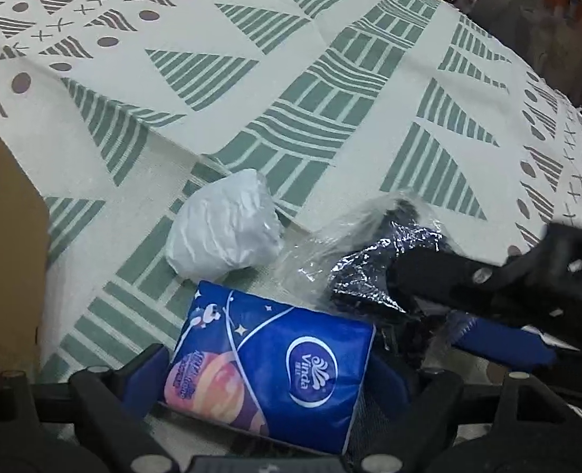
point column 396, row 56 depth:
29.8 centimetres
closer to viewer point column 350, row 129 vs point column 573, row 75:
Point column 350, row 129
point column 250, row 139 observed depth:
21.4 centimetres
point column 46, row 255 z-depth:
14.2 centimetres
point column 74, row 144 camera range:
18.5 centimetres
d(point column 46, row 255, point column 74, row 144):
7.3 centimetres
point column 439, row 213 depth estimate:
21.6 centimetres
